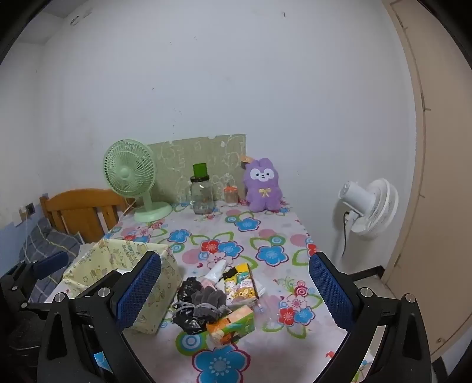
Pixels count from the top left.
1. If the green fan and the purple plush were accidentally swapped, on which side of the purple plush would the green fan then be, right or left?
Right.
2. With the gripper at the image centre, which of its sides is more likely to bump the green fan, right or left?
Left.
3. Which of the box near column 236, row 325 or the purple plush would be the wrong answer to 'which is smaller in real life?'
The purple plush.
4. After setting the jaws for the purple plush and then reaching for the box near column 236, row 325, is the jaw gap too narrow or too wide?
Too wide.
